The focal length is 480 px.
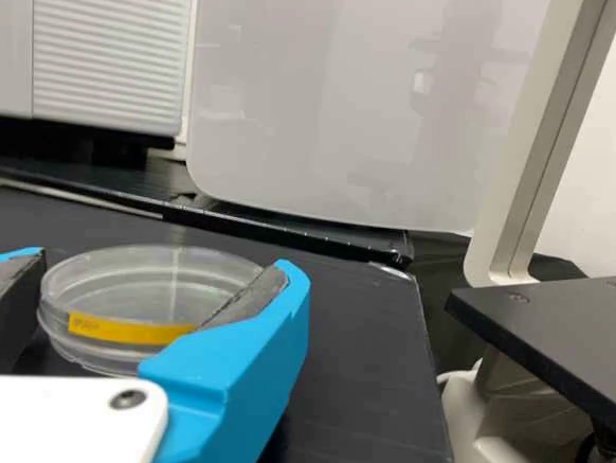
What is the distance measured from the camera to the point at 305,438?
0.15 m

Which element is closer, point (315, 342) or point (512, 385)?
point (315, 342)

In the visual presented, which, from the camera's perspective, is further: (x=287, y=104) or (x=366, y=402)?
(x=287, y=104)

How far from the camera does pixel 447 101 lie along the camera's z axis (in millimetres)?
388

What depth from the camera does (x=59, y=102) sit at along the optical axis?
1.553 ft

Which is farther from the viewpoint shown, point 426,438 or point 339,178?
point 339,178

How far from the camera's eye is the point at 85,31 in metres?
0.46

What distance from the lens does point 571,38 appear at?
0.919 ft

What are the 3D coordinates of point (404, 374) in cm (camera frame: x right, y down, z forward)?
(4.0, 5.9, 19.8)

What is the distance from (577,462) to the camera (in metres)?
0.25

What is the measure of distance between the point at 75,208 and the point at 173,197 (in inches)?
3.88

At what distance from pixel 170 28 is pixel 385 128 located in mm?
252

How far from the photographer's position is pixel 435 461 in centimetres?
15.1

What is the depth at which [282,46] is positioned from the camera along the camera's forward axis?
14.13 inches

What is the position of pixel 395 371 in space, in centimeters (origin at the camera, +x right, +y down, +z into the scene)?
(3.6, 5.8, 20.0)

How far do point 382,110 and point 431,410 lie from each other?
0.869ft

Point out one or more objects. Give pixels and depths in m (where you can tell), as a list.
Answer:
- bench (363, 345): 0.216 m
- dish (183, 282)

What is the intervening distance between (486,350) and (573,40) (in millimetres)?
190
